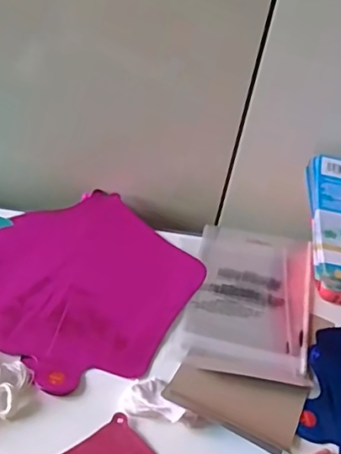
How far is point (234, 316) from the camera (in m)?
0.576
